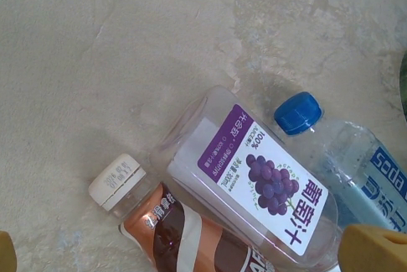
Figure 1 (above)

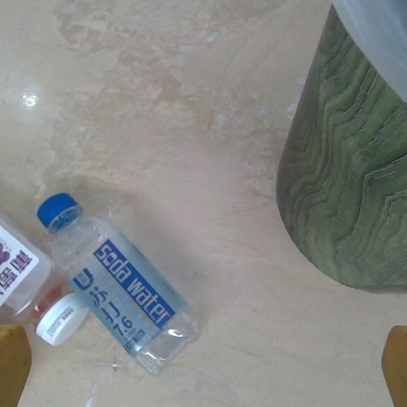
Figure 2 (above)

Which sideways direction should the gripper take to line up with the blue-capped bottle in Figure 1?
Right.
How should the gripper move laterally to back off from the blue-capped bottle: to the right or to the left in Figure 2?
Right.
